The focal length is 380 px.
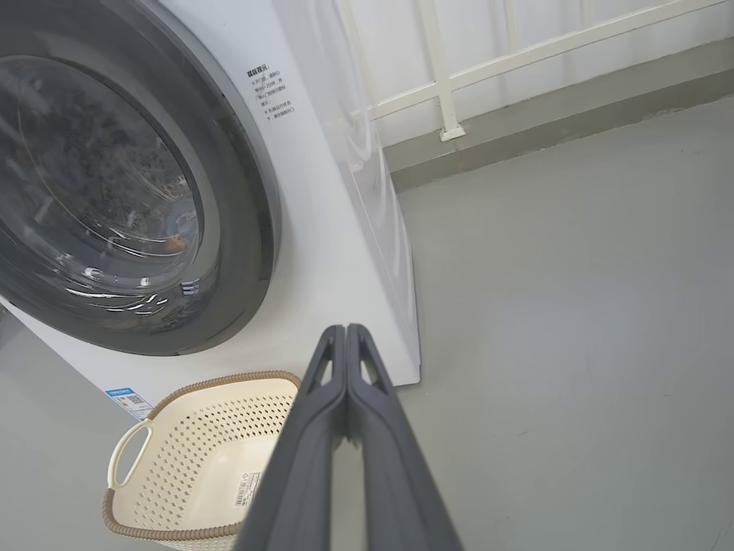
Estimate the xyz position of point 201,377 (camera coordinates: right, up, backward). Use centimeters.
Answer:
(-27.1, -16.7, -59.0)

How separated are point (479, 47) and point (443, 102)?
0.165 metres

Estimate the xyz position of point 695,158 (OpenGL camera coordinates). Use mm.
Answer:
(696, 249, -832)

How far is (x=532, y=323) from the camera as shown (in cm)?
61.9

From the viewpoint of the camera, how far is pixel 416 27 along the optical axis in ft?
3.242

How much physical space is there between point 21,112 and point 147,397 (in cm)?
48.5

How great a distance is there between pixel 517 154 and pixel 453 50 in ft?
1.104

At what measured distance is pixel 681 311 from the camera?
0.549 meters

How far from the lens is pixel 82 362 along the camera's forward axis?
58.8cm

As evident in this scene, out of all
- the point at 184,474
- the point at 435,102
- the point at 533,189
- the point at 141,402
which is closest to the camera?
the point at 184,474

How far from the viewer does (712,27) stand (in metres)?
1.043

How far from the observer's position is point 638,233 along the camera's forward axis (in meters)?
0.703

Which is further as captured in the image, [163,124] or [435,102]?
[435,102]

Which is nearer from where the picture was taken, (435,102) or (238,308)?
(238,308)

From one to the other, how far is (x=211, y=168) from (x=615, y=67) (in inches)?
49.37

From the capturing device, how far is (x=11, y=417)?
906mm

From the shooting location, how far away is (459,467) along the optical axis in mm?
472

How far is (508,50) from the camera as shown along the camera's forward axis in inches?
40.93

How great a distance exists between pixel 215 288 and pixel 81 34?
0.856 feet

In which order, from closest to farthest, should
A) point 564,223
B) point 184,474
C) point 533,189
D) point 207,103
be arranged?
1. point 207,103
2. point 184,474
3. point 564,223
4. point 533,189

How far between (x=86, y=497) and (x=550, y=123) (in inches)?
53.69

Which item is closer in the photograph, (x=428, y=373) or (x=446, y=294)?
(x=428, y=373)

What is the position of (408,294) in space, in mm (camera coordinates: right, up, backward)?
(69, -32, -650)
